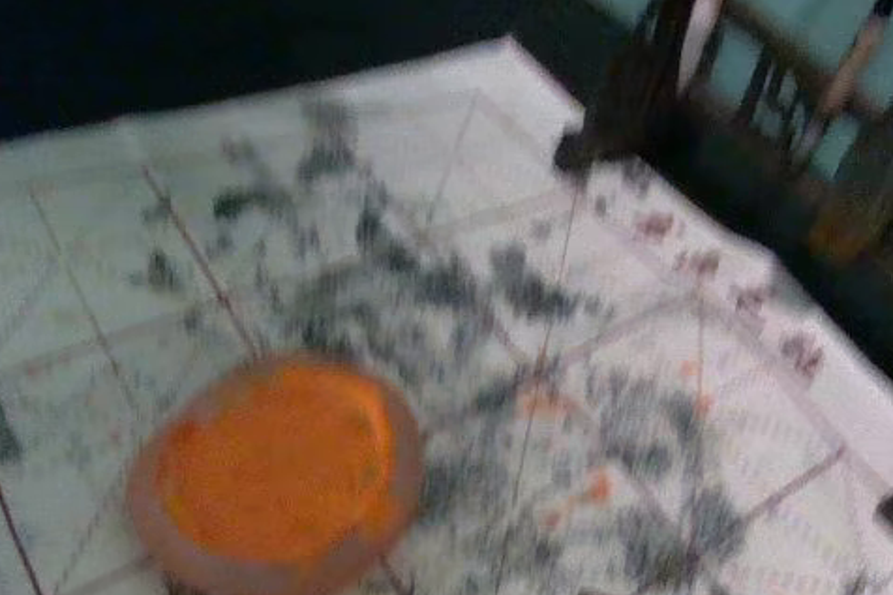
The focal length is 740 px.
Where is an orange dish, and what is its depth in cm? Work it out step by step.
Position in the image: (282, 481)
Endpoints: (183, 581), (382, 382)
Apparent size = sqrt((382 - 183)**2 + (581 - 382)**2) = 281 px
Physical size ~ 9.9 cm
Distance = focal length * physical size / apparent size = 740 * 9.9 / 281 = 26.1 cm
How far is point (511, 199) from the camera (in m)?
0.394
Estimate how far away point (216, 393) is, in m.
0.272
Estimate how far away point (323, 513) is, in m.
0.251
